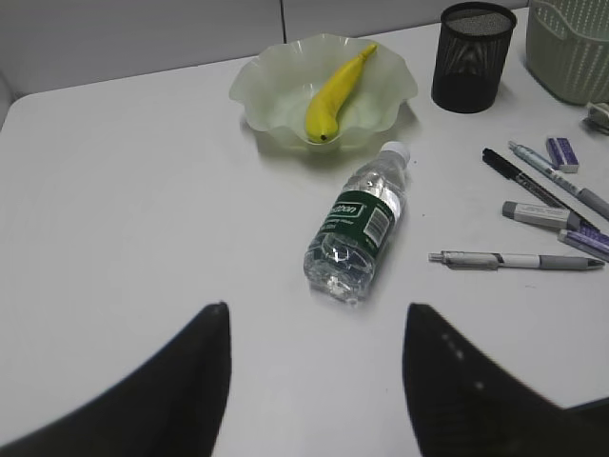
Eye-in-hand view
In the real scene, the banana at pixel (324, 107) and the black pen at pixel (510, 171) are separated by 0.205 meters, point to point.
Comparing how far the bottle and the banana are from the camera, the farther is the banana.
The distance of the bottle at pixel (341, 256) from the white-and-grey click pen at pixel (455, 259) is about 0.113 meters.
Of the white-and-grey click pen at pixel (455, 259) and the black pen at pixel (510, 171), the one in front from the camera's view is the white-and-grey click pen.
